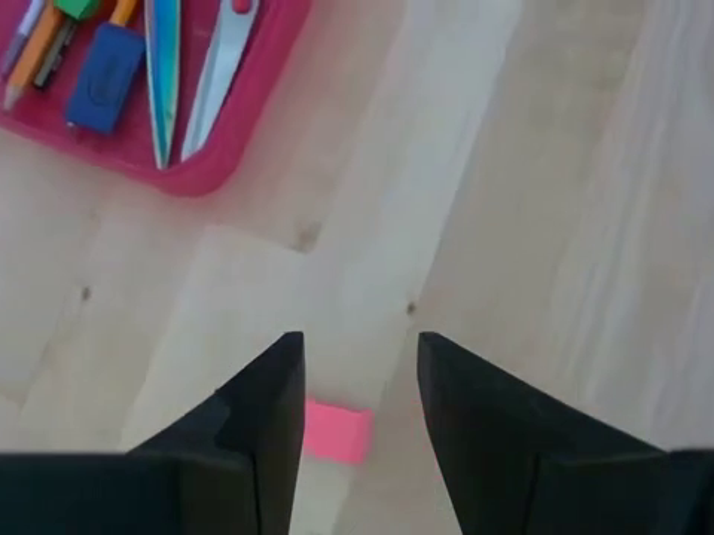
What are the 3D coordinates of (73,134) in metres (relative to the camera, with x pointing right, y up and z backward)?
(-0.128, 0.060, -0.207)

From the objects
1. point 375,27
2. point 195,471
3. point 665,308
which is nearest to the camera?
point 195,471

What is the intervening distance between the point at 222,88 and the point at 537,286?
0.152 meters

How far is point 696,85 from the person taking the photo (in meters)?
0.200

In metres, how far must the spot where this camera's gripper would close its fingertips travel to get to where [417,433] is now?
0.087

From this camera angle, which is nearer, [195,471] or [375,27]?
[195,471]

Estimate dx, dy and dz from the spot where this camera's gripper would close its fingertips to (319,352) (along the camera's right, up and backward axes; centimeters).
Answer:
(-1.7, -1.4, -8.0)

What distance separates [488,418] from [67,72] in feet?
0.771

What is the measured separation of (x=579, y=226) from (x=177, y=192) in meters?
0.159

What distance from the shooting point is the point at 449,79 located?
0.675 feet

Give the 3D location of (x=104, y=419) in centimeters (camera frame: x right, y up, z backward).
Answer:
(-10.4, -6.3, -18.9)

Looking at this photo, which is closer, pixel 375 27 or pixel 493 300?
pixel 493 300

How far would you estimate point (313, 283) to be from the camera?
0.194m

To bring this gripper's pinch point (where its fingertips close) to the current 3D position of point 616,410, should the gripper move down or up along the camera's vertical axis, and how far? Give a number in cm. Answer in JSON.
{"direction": "down", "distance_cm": 3.2}

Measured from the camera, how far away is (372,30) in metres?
0.211

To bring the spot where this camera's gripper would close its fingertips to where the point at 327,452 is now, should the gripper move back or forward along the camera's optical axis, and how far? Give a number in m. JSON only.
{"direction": "forward", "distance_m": 0.068}

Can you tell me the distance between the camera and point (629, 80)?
202 mm

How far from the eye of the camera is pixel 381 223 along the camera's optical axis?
197 mm

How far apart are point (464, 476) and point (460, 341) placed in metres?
0.108

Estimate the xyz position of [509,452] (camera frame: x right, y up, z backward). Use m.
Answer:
(0.021, -0.025, -0.067)

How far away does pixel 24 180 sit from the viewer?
0.208m

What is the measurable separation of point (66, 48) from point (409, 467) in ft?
0.775

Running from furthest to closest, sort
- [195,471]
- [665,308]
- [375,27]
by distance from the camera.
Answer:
[375,27], [665,308], [195,471]

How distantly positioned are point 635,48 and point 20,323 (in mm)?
283

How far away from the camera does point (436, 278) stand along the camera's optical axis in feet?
0.631

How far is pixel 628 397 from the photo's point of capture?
0.182 metres

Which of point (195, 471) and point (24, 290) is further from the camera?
point (24, 290)
